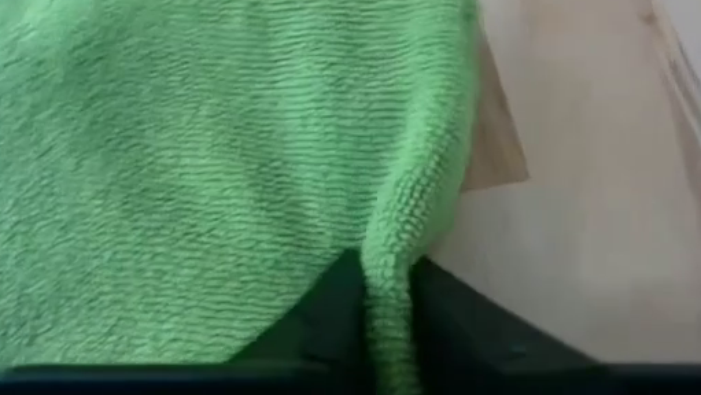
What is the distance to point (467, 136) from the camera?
0.100 meters

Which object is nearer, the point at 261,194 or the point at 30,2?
the point at 261,194

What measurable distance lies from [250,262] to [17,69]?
0.091 meters

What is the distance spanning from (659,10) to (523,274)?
0.077 m

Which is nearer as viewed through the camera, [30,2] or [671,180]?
[671,180]

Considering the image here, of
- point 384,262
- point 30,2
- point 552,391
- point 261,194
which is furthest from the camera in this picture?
point 30,2

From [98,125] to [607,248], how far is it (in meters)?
0.129

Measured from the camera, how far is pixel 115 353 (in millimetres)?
101

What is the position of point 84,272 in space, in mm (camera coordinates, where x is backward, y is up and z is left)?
(-107, -18, 65)

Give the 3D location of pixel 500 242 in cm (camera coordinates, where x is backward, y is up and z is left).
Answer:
(-9.8, -1.0, -3.3)

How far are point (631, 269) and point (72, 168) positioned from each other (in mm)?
137

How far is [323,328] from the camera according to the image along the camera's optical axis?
66 mm

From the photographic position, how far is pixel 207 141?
0.375 ft

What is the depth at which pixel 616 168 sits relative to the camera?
0.100 metres

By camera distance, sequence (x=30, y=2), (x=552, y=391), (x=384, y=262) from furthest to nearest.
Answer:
(x=30, y=2)
(x=384, y=262)
(x=552, y=391)

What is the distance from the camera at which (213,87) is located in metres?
0.119

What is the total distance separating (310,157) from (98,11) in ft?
0.250

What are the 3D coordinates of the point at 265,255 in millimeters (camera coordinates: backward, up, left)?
(-102, -13, 19)

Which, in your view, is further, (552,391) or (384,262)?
(384,262)

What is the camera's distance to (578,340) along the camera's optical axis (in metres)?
0.090

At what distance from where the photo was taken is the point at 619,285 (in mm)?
92

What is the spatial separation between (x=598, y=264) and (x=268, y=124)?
3.27 inches

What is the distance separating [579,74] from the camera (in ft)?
0.355
